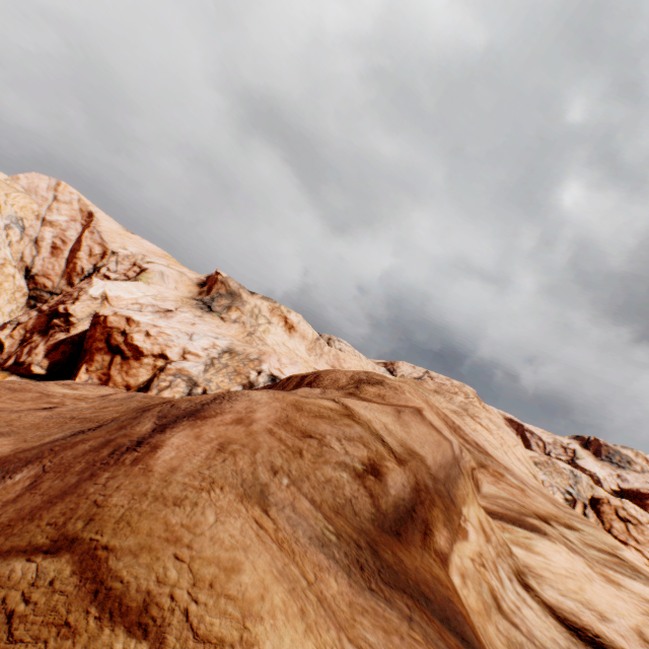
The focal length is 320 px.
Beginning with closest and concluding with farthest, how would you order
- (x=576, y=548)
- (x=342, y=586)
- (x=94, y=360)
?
(x=342, y=586), (x=576, y=548), (x=94, y=360)

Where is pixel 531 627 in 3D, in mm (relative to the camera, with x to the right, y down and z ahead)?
(2293, 3347, 3588)

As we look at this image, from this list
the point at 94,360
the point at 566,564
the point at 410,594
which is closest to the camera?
the point at 410,594

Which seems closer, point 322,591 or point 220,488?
point 322,591

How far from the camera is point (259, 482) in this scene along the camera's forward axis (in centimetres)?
325

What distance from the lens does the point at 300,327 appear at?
40.4m

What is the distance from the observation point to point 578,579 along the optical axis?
449 cm

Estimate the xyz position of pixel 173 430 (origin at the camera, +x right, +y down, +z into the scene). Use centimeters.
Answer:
(-184, 129, 396)

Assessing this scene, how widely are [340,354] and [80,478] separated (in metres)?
39.9

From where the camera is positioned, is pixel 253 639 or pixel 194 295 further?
pixel 194 295

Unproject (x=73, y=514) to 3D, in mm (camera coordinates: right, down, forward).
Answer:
(-1926, 1459, 2490)

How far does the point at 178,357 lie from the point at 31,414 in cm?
1915

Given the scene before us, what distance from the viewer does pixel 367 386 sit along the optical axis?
8.18 m

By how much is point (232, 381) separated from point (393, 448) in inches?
787

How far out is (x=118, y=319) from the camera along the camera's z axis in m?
23.1

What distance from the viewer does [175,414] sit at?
15.0ft

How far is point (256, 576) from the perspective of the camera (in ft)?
6.26

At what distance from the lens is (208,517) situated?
89.4 inches

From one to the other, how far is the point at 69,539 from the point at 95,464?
132cm

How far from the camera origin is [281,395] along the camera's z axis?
5.85m

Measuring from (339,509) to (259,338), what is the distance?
30266mm

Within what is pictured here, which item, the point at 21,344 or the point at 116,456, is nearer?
the point at 116,456

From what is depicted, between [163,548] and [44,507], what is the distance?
152 centimetres
